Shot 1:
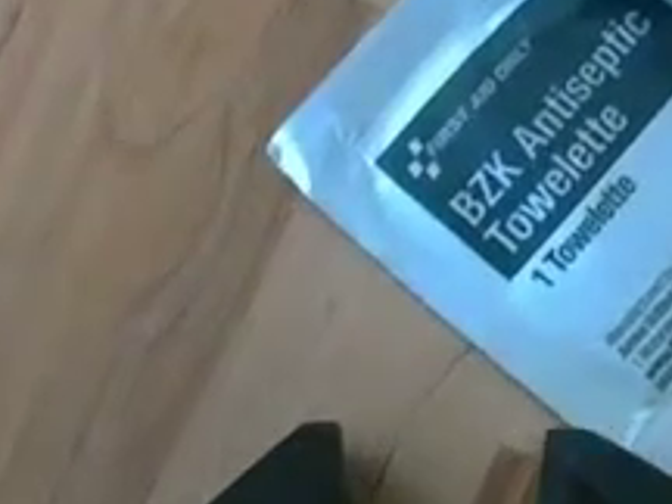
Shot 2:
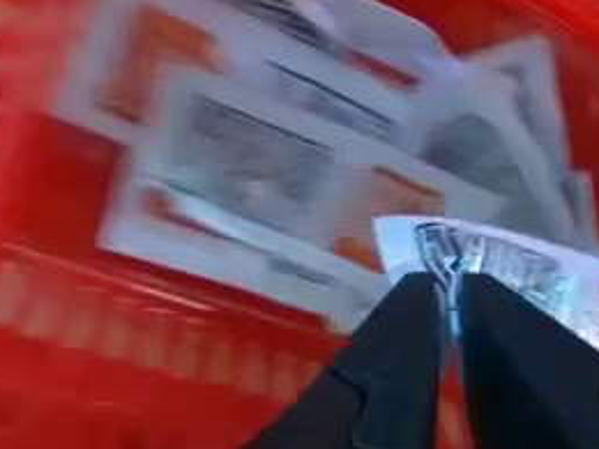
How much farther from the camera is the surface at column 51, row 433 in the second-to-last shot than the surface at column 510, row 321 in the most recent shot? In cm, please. 2.1cm.
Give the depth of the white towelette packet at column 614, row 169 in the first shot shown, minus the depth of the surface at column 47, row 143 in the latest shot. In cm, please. -3.0cm.
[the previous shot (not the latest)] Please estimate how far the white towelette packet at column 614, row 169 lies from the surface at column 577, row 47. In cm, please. 1.4cm.
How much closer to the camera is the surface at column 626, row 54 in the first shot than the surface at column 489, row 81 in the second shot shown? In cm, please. 2.5cm.
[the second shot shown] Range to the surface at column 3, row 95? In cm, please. 11.9cm.
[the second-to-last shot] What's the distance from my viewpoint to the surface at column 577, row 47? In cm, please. 11.2cm.
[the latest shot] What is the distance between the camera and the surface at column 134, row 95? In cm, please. 13.6cm.
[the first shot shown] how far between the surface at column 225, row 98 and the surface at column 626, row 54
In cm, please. 4.5cm.
